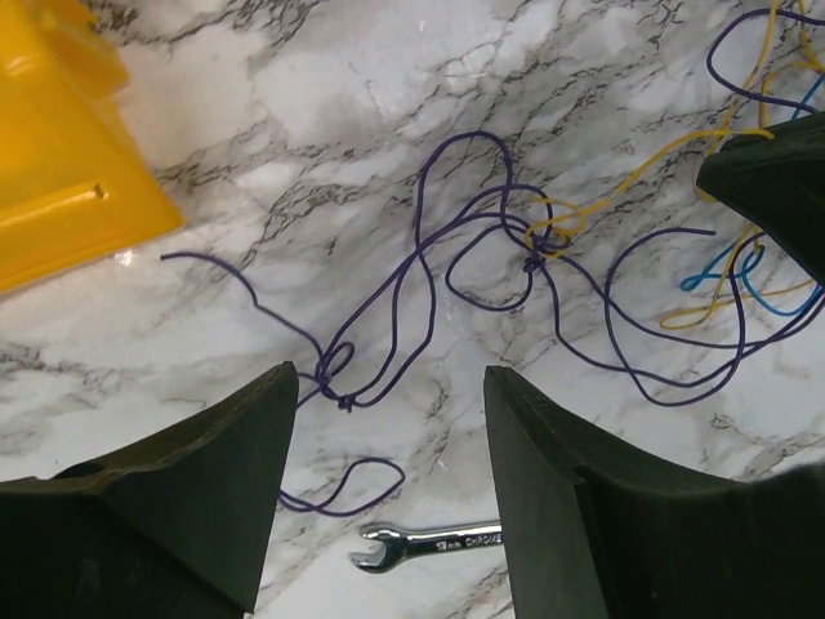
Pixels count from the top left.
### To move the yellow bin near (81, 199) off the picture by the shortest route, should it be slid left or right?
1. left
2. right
1. left

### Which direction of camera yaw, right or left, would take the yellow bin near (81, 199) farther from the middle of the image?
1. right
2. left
1. right

